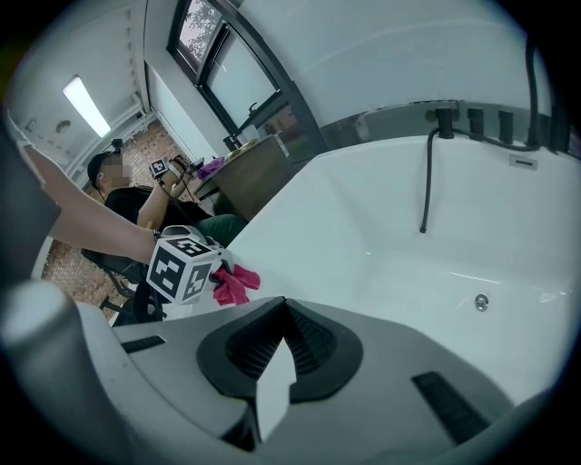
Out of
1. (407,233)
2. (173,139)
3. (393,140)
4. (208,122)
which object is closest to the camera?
(393,140)

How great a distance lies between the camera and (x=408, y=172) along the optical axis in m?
0.314

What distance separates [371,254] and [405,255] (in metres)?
0.139

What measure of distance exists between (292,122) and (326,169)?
30.29 inches

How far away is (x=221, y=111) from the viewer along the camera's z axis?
115.0cm

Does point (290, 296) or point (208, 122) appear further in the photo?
point (208, 122)

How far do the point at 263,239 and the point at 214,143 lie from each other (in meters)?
1.505

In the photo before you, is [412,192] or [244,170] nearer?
[412,192]

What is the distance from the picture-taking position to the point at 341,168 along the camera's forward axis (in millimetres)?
459

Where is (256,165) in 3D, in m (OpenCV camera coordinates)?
(-0.175, -0.334, 0.678)

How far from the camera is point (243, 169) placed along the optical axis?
636mm

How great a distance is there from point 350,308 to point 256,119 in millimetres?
1528

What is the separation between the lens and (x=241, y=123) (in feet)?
4.005

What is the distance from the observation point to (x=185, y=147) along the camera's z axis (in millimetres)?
1754

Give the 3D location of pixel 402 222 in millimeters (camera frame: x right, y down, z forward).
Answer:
(399, -24, 403)

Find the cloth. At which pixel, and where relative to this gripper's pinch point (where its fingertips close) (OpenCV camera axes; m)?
(234, 283), offset (-0.120, 0.075, 0.186)

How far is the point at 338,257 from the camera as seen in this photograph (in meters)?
0.508

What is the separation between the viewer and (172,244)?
142 millimetres
